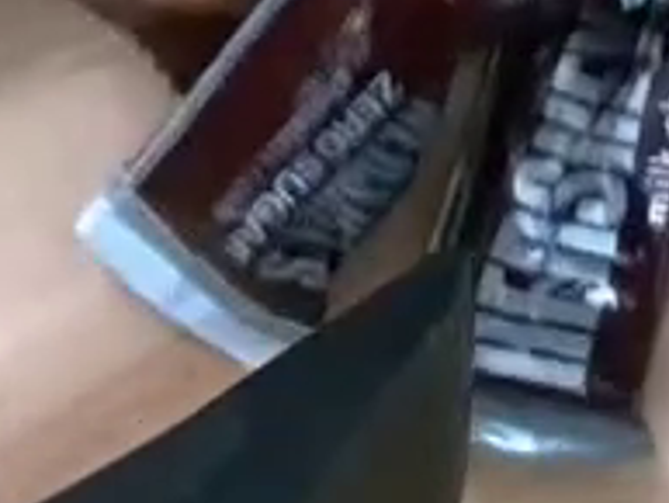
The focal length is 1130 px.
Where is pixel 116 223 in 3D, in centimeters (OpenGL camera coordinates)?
(-2.4, 0.4, -14.1)

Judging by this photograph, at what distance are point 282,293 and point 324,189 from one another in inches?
0.53

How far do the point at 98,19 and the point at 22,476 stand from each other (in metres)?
0.05

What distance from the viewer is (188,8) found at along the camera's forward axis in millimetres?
128

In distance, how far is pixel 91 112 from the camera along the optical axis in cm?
14.3

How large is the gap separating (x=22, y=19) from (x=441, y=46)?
0.06 metres

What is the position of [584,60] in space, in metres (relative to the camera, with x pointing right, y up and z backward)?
(0.028, 0.021, -0.122)

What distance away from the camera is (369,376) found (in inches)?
3.18

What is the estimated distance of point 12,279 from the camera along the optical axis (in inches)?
5.69

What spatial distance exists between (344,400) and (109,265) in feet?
0.23

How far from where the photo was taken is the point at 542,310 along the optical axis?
0.13 meters

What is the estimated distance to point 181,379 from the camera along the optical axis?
0.464ft

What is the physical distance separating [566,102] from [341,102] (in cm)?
2.5

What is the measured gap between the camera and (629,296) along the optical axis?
12.5 cm

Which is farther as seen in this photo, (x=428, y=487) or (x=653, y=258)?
(x=653, y=258)

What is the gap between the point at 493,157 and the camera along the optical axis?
0.419 feet

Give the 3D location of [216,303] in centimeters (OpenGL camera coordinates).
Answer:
(-1.3, -0.6, -13.9)

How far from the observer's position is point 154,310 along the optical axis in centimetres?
14.2

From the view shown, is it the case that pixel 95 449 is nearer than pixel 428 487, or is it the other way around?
pixel 428 487

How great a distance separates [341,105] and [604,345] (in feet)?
0.13
